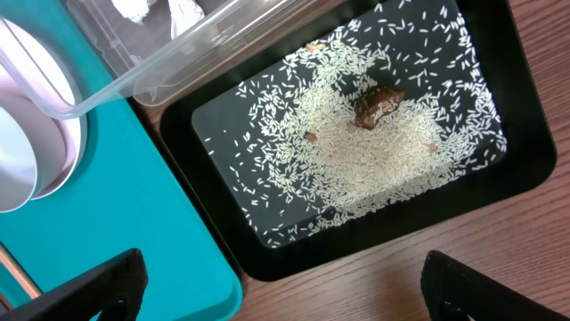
To land the fingertips on the brown food scrap at [383, 97], translate the gripper 8 centimeters to the right, 2 centimeters up and 16 centimeters forward.
The distance from the fingertips to the black tray at [523, 168] is 24 centimeters.
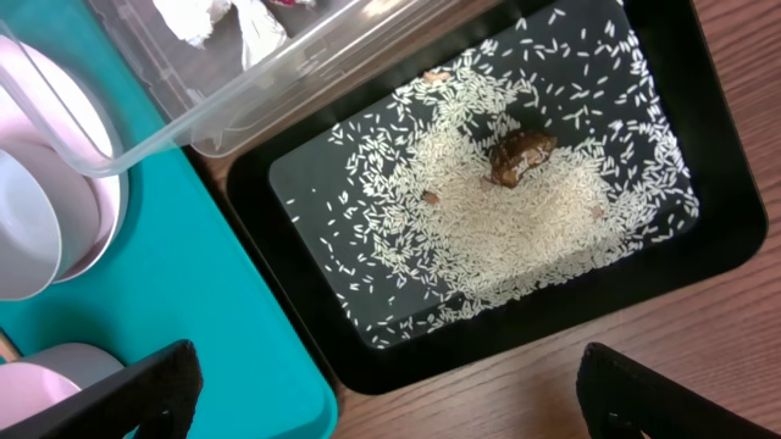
The distance from the fingertips to the black tray at [716, 245] is 24 centimeters.
